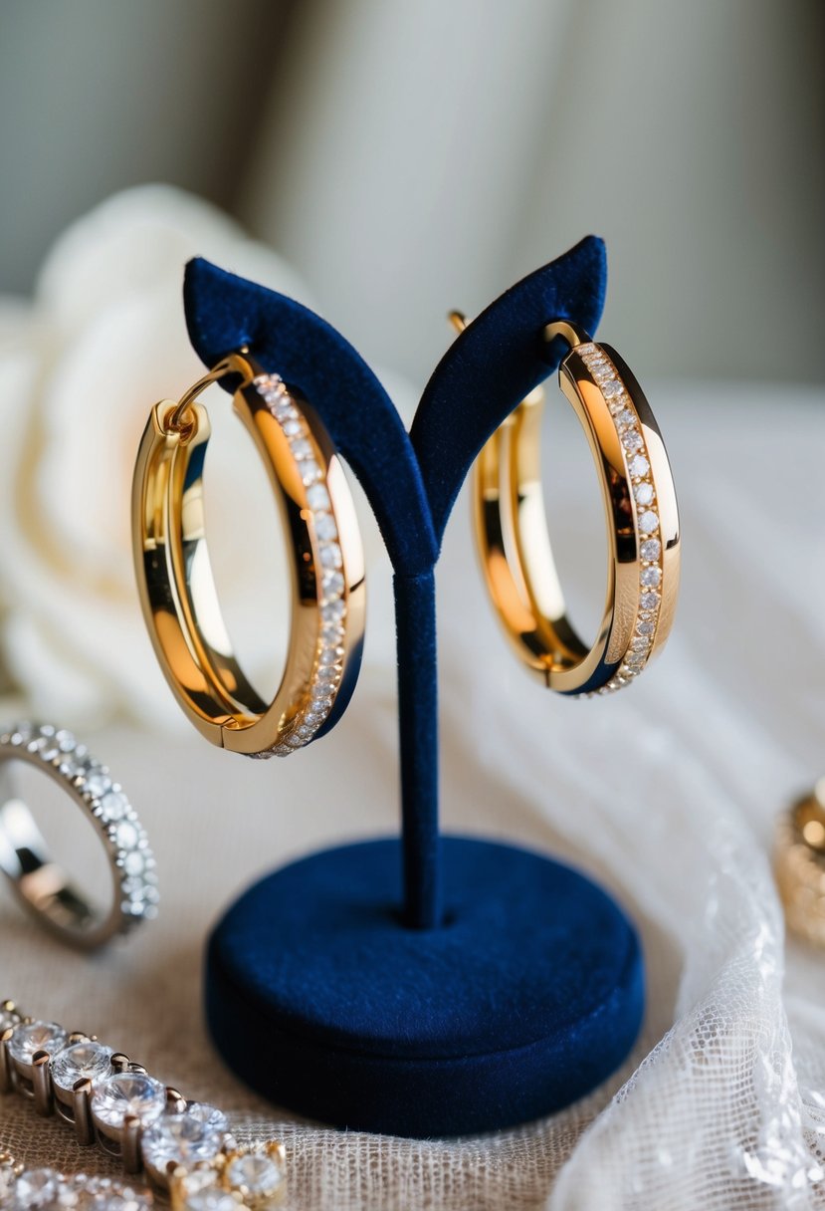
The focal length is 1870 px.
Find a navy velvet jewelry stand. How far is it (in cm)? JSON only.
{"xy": [420, 909], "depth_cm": 14.1}
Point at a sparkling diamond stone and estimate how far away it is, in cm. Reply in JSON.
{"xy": [184, 1137], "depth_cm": 12.4}
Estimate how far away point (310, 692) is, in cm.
12.1
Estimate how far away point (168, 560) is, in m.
0.130
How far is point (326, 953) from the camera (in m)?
0.139
